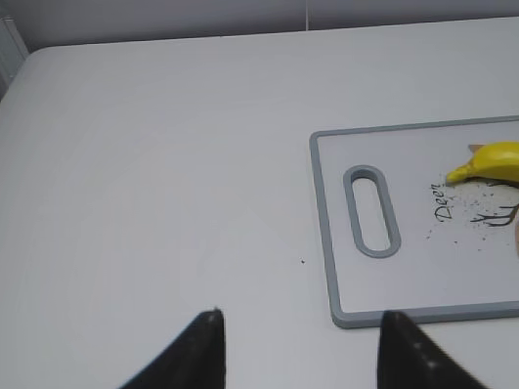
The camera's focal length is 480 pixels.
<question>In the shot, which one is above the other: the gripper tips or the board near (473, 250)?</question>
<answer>the board near (473, 250)</answer>
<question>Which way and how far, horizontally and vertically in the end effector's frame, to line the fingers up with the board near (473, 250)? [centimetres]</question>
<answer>14.4 to the right, 8.9 down</answer>
